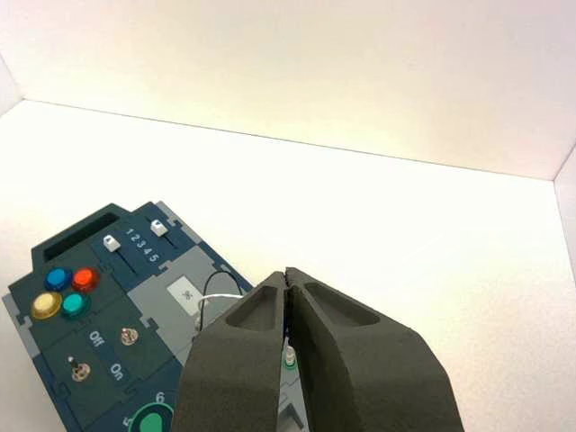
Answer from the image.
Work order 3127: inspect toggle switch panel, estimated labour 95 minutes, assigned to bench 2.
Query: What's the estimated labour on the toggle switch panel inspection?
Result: The estimated labour is 95 minutes.
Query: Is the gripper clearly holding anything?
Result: Can't tell, the fingers hide that spot
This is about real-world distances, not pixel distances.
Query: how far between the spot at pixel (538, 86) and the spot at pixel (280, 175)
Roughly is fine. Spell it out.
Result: forty centimetres
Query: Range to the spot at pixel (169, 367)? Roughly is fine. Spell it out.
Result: thirty-five centimetres
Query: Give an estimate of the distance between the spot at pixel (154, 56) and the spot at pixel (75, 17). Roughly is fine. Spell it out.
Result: seventeen centimetres
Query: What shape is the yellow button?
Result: Round
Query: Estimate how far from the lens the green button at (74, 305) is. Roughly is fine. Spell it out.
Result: thirty-nine centimetres
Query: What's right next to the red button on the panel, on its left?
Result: The blue button is right next to it on the left.
